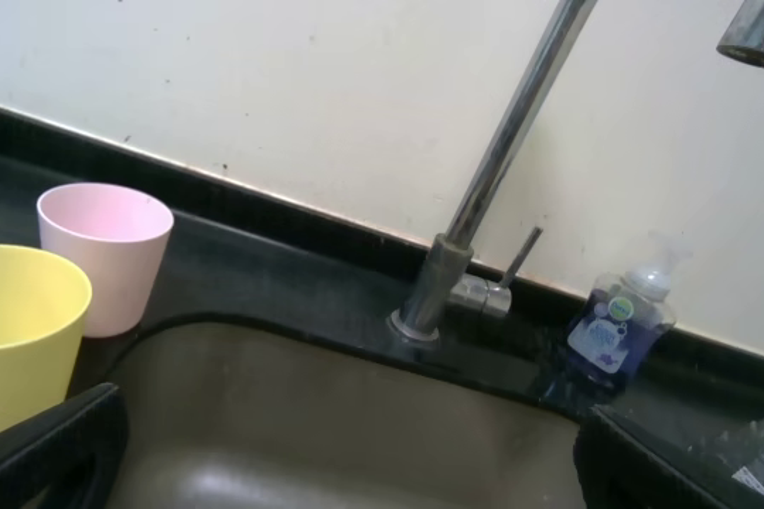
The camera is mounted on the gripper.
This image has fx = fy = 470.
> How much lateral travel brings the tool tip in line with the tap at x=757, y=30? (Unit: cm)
right: 18.8 cm
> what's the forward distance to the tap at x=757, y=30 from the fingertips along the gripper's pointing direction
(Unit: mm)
about 177 mm
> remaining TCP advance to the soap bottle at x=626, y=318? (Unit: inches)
about 11.5 in
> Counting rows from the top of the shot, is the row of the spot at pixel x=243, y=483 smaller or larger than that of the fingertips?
larger
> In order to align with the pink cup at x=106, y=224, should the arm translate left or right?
left
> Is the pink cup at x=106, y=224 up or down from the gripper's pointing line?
down
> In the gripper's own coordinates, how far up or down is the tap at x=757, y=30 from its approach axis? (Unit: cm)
up: 6.8 cm
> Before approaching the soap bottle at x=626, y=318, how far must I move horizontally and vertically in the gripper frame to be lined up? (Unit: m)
right: 0.254 m, down: 0.181 m
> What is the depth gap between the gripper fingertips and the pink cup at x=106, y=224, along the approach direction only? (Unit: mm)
about 228 mm
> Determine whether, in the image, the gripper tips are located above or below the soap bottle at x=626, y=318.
below
